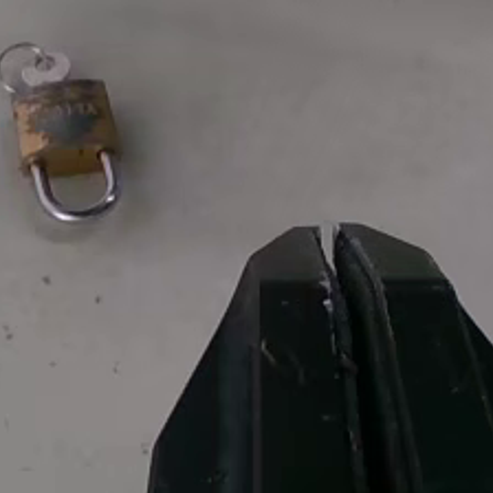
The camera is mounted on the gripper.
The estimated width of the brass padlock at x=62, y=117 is 0.022m.
